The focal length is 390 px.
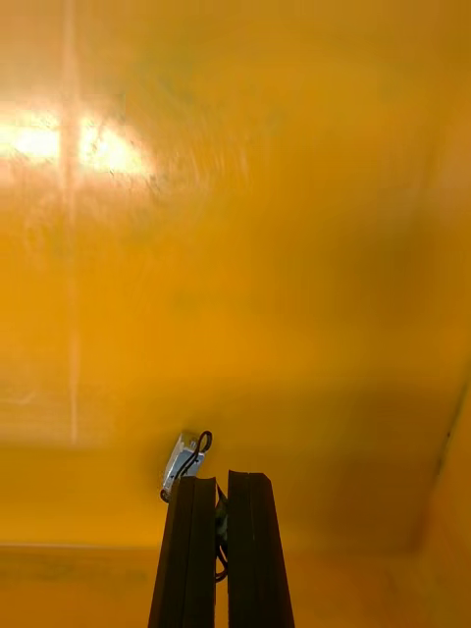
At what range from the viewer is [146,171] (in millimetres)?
122

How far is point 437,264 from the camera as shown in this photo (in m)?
0.136

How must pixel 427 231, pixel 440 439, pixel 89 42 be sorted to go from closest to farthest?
pixel 89 42, pixel 427 231, pixel 440 439

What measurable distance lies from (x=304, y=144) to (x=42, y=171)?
0.273ft

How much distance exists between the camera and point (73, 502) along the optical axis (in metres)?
0.159

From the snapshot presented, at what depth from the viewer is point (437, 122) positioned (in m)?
0.122

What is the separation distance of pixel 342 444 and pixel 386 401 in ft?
0.081

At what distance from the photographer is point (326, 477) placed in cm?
16.2

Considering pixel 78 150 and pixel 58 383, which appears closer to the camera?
pixel 78 150

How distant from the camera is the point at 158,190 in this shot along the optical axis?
0.124 meters

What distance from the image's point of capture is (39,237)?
0.126m

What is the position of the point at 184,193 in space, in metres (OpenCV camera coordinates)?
(-0.013, -0.036, 0.125)

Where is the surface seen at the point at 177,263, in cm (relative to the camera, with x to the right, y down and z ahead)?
(-1.7, -1.4, 13.1)

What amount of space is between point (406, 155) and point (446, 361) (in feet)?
0.260

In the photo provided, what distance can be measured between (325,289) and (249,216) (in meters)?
0.038

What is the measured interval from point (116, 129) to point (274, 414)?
11.6 cm

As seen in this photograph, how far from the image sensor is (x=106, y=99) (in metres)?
0.115

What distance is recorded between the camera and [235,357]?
143 millimetres

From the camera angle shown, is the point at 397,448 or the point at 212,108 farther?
the point at 397,448

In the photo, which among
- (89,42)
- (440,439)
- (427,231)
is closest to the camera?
(89,42)

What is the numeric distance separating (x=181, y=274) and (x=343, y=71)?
0.081 metres

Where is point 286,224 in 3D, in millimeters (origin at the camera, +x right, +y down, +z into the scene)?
(20, -27, 130)

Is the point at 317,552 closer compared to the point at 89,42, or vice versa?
the point at 89,42
